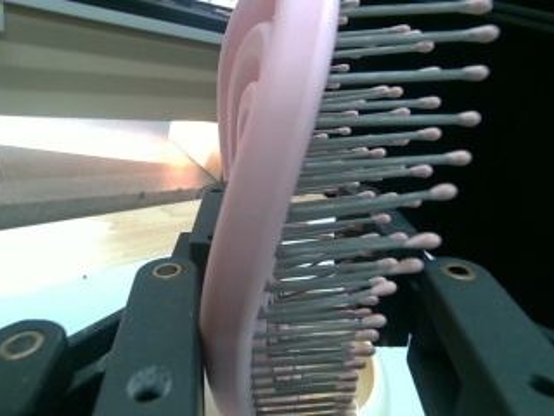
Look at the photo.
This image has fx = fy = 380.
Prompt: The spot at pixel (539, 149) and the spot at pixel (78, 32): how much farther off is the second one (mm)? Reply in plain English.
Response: 247 mm farther.

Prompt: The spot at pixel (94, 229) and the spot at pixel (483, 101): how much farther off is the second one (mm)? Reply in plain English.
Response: 627 mm farther.

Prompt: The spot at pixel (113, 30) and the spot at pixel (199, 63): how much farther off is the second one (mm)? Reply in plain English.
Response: 290 mm farther.

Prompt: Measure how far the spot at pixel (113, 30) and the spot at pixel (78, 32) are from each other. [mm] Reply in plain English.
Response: roughly 116 mm

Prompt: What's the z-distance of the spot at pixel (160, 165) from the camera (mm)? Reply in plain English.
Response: Around 1886 mm.

